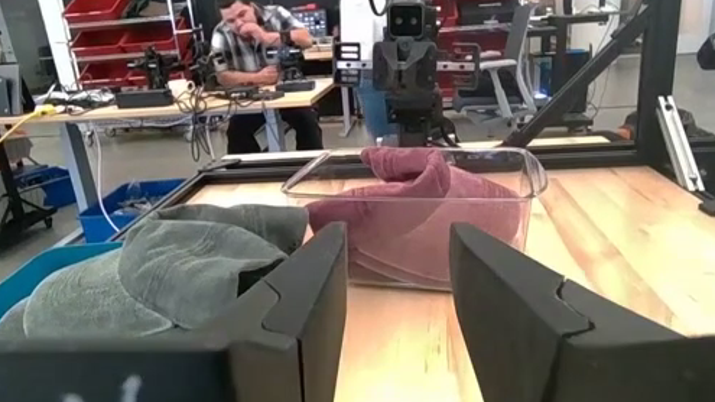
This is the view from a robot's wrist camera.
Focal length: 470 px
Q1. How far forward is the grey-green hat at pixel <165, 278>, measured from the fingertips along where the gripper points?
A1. 6.2in.

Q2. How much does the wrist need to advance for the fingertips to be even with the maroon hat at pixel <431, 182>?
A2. 12.4in.

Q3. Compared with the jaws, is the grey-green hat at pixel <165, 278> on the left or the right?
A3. Left.

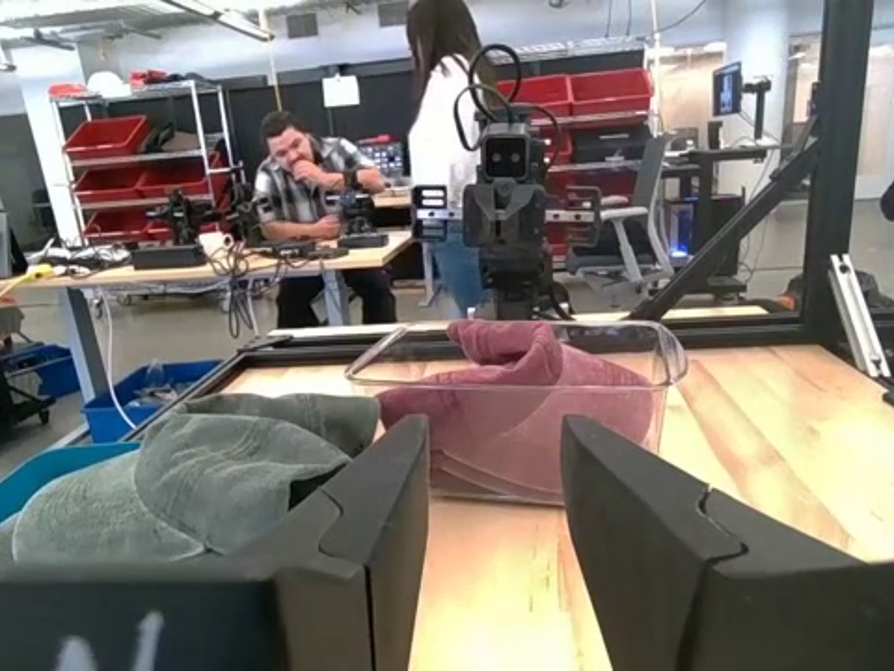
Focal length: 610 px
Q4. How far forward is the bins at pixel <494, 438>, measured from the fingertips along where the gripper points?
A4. 11.8in.

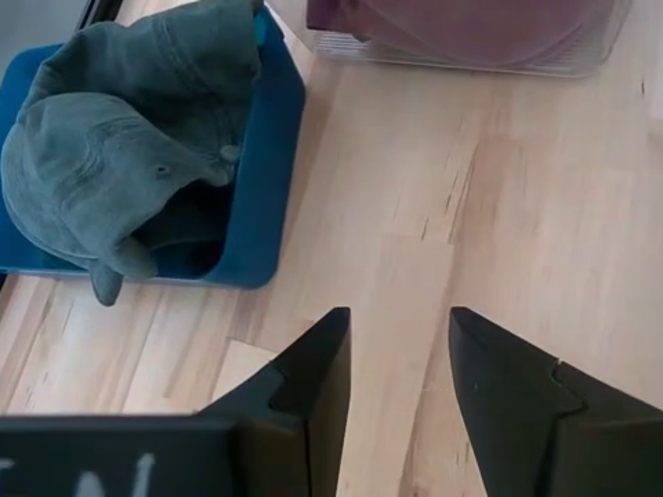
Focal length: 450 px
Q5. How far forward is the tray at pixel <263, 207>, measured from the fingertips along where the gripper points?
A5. 7.2in.

